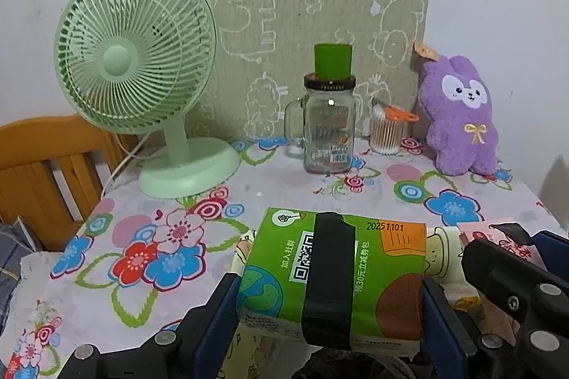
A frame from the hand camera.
(1) What's the green tissue pack at pixel (333, 280)'s width? Round it.
Solution: ~7 cm.
